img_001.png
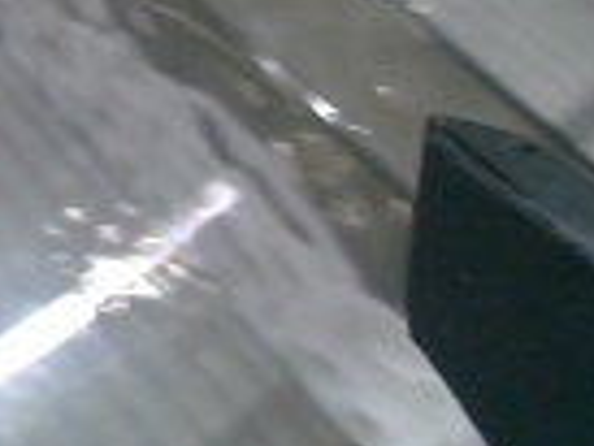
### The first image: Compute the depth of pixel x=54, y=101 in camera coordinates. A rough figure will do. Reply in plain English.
The camera is 25 centimetres from pixel x=54, y=101.

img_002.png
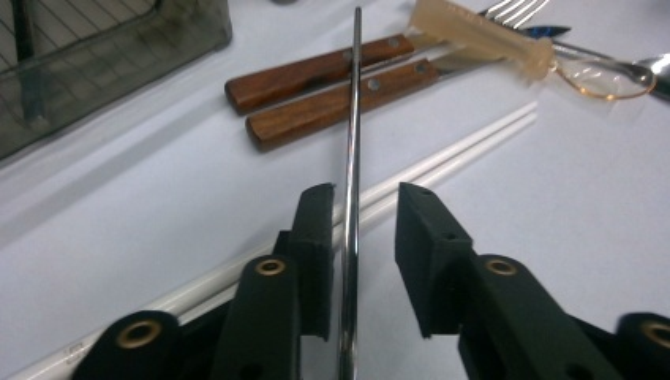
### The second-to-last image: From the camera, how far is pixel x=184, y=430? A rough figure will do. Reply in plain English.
Somewhere near 22 centimetres.

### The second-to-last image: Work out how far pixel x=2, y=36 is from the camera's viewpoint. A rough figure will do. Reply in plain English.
Close to 26 centimetres.

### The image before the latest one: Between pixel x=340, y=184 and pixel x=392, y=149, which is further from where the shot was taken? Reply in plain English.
Farther: pixel x=392, y=149

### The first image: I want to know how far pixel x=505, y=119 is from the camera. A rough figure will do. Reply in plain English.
Around 20 centimetres.

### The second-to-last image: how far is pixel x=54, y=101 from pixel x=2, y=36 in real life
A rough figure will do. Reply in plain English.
They're about 3 centimetres apart.

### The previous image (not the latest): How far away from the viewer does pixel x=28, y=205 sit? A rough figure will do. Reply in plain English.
It's 24 centimetres away.

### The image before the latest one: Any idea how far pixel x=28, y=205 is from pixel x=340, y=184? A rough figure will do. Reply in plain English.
I'd say 9 centimetres.

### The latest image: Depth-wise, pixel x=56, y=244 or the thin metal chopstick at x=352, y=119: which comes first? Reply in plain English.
It's pixel x=56, y=244.

